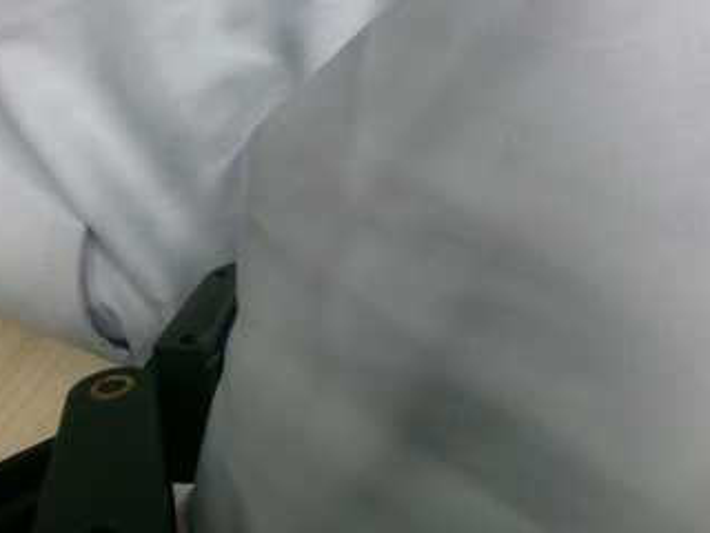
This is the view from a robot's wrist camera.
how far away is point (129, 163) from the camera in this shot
In this image, the depth of point (129, 163) is roughly 4.0in.
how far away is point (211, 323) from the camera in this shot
In this image, the depth of point (211, 323) is roughly 3.4in.
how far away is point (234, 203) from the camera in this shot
In this image, the depth of point (234, 203) is roughly 4.1in.
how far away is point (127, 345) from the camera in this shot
In this image, the depth of point (127, 345) is roughly 4.0in.
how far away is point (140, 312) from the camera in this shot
In this image, the depth of point (140, 312) is roughly 4.1in.
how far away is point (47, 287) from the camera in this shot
In this image, the depth of point (47, 287) is roughly 3.9in.
